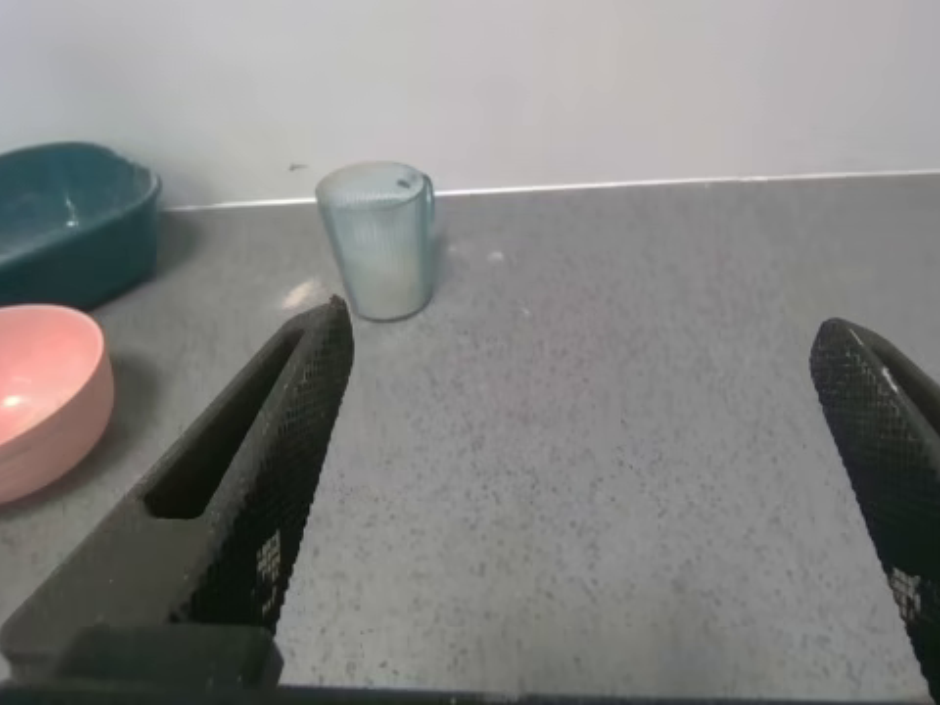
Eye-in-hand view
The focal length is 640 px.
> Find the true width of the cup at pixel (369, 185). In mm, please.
75 mm
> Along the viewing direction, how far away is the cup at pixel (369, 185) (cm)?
52.1 cm
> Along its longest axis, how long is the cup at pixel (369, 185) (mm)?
129 mm
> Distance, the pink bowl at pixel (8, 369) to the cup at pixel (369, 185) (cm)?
28.6 cm
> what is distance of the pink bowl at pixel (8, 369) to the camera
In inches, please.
17.0 in
